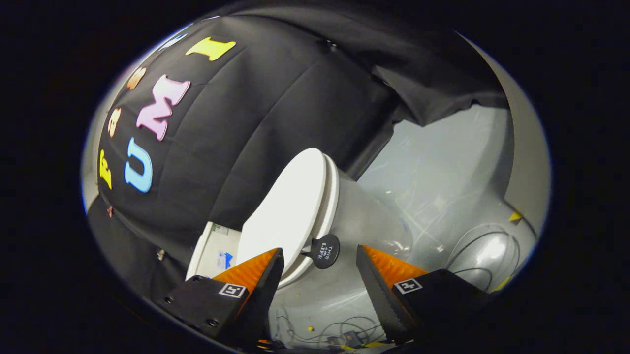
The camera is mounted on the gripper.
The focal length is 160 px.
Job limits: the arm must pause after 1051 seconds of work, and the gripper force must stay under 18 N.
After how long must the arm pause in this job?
The arm must pause after 1051 seconds of work.
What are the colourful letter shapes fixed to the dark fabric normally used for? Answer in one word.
Spelling
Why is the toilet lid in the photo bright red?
The toilet lid isn't red; it's white.
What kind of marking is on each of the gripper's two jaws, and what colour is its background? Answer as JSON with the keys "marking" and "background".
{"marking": "square tag", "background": "white"}
In the actual world, the floor at (443, 162) is how far from the spot at (211, 250)? No need to be exact.
32 inches
How far into the scene is the floor at (443, 162), counting from the camera? No need to be exact.
18 inches
Is the dark cloth wall at (246, 108) nearer than 30 inches to the camera or not?
yes
